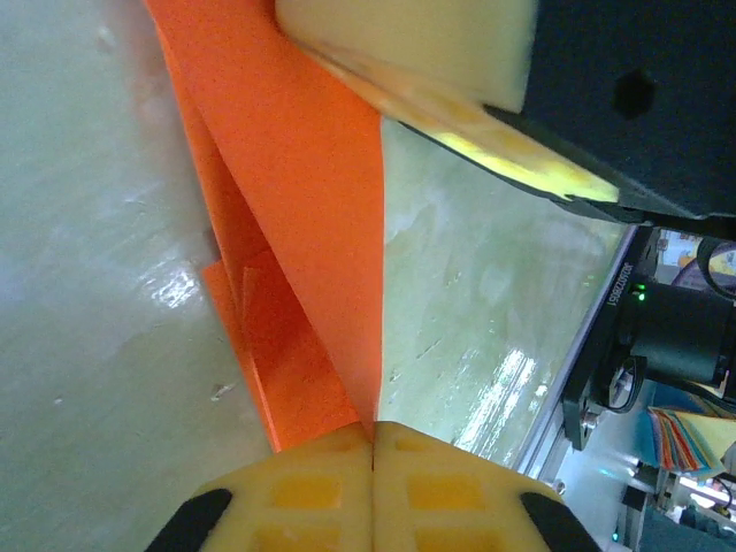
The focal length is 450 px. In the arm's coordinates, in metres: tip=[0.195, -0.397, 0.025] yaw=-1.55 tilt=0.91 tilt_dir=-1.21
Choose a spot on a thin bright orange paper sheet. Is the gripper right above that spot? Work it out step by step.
Thin bright orange paper sheet: pixel (284, 143)
Going straight down, the gripper lands at: (341, 402)
Gap right in the picture ≈ -0.016 m
Gap up in the picture ≈ 0.054 m
Picture right, in the arm's axes = (cos(yaw), sin(yaw)) = (cos(-1.55), sin(-1.55)) = (0.021, -1.000)
Picture up, in the arm's axes = (-sin(yaw), cos(yaw)) = (1.000, 0.021)
Move = gap right × picture right + gap up × picture up = -0.016 × (0.021, -1.000) + 0.054 × (1.000, 0.021) = (0.054, 0.017) m
Goal = tip + move = (0.195, -0.397) + (0.054, 0.017) = (0.249, -0.380) m
Distance to move = √(0.054² + 0.017²) = 0.057 m
Lined up (within 0.02 m)? 0.057 ≥ 0.02, so no
